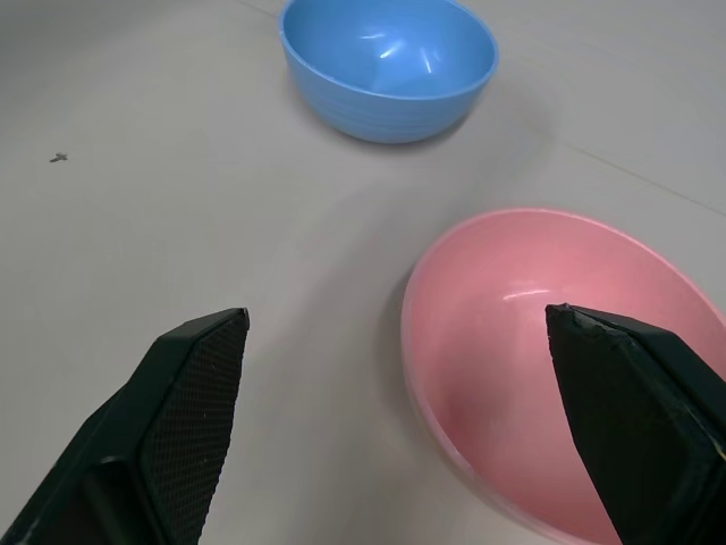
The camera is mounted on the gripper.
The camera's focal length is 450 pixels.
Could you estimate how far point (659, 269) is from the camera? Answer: 20.4 cm
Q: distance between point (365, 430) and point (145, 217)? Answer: 16.3 cm
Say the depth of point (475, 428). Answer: 19.4 cm
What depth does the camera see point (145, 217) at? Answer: 24.4 cm
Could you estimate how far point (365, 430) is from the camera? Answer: 19.6 cm
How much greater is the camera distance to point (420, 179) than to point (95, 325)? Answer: 7.6 cm
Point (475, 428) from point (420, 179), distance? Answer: 15.5 cm
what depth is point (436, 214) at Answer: 26.8 cm
